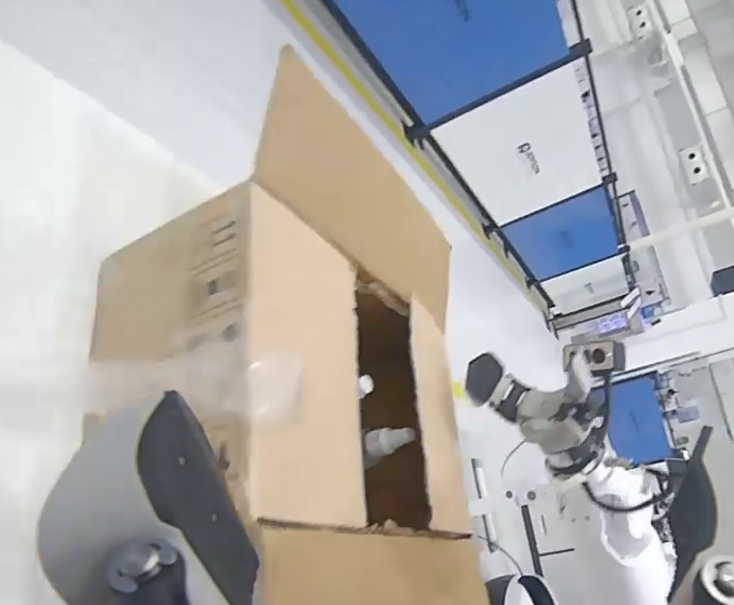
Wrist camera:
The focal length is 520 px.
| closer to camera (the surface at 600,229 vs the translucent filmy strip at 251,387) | The translucent filmy strip at 251,387. |
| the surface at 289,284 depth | 0.4 meters. |
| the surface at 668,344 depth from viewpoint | 7.0 meters. |
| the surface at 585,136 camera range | 3.6 meters. |
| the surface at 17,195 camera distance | 0.4 meters. |
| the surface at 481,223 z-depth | 4.5 meters. |
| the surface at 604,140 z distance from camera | 3.7 meters. |
